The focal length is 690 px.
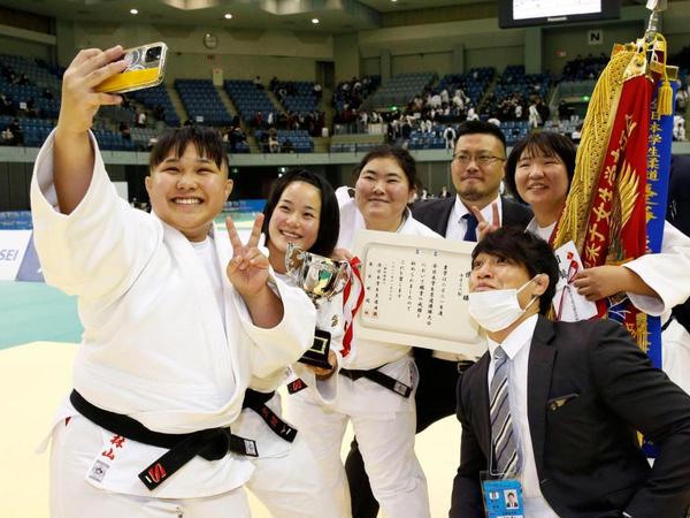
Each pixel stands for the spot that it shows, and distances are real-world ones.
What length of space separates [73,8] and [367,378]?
79.3ft

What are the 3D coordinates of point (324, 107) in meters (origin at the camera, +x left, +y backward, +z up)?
(0.84, -28.61, 6.30)

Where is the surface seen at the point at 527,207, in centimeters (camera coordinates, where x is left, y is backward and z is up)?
(-77, -289, 22)

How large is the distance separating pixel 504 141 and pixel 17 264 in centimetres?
880

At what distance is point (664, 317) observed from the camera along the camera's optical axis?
2177 mm

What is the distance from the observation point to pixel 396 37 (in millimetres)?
26948

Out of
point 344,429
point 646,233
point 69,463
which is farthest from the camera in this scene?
point 344,429

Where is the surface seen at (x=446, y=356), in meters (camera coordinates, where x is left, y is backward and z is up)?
(-0.37, -2.53, -0.36)

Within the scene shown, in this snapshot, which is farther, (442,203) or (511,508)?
(442,203)

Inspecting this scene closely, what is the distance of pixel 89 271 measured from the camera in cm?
150

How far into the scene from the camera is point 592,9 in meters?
12.8

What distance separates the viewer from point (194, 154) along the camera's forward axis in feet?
5.75

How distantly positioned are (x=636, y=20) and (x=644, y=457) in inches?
951

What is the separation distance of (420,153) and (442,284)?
65.7 feet

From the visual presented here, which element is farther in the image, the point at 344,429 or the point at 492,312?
the point at 344,429

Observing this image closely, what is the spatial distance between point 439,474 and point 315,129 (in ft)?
77.3

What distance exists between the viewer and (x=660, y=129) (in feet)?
6.84

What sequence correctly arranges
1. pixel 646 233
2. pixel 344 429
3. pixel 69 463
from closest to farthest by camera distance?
pixel 69 463, pixel 646 233, pixel 344 429

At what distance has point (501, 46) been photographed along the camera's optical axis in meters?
25.9

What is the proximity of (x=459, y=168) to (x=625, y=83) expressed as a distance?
32.6 inches

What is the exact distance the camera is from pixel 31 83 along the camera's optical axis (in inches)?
881

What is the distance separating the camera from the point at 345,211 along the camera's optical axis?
2.71 metres

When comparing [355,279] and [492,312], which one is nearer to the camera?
[492,312]
